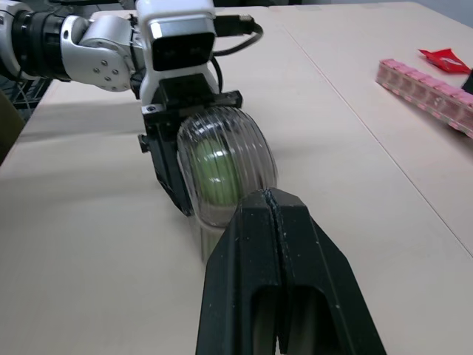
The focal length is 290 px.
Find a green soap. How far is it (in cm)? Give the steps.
Position in the image: (214, 166)
Endpoints: (196, 179), (234, 167)
Size in pixels = √((234 − 196)² + (179 − 167)²) = 40 px
True size ≈ 1.9 cm
Distance = focal length × true size ÷ size in pixels = 290 × 1.9 ÷ 40 = 13.8 cm
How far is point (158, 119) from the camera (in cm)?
19.7
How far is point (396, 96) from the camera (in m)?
0.375
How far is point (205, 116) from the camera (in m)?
0.153
